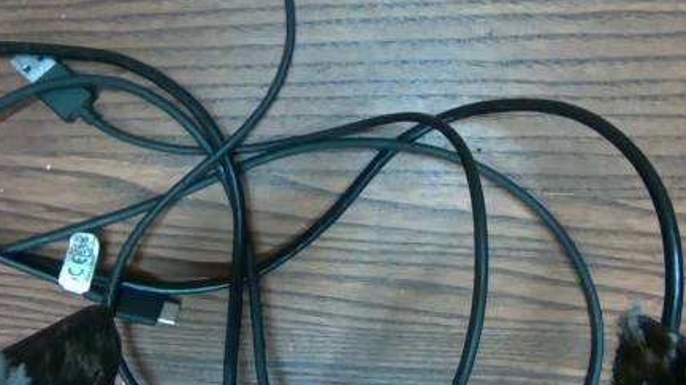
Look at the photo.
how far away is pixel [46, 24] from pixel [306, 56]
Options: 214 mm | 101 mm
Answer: 101 mm
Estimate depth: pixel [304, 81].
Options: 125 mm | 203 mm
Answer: 203 mm
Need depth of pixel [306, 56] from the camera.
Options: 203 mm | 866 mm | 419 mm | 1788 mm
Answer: 203 mm
